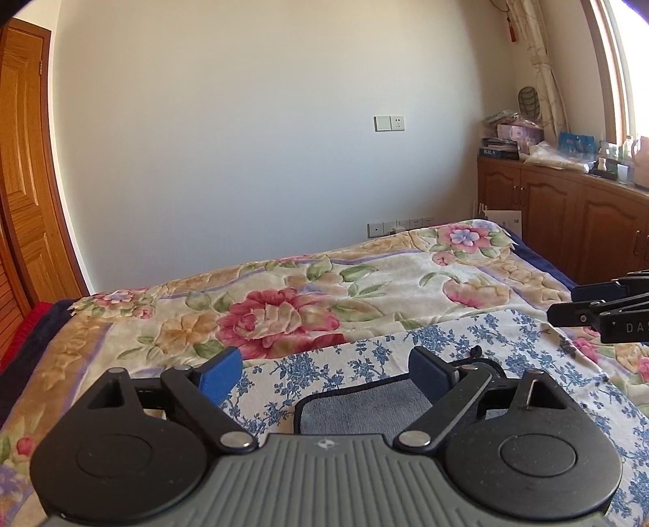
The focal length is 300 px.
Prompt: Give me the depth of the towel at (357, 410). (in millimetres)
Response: roughly 369 millimetres

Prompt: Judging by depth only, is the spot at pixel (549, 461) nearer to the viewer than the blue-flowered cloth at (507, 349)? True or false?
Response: true

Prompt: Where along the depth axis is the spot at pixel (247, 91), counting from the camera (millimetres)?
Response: roughly 1269 millimetres

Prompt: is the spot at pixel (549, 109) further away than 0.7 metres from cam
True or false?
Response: true

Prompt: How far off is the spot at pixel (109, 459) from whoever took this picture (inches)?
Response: roughly 1.7 inches

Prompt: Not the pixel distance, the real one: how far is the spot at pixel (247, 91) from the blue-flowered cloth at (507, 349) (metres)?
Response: roughly 1.534 metres

